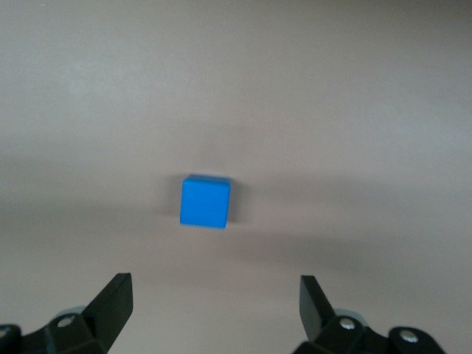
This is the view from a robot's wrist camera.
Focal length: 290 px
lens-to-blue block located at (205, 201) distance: 30 cm
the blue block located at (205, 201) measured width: 5 cm
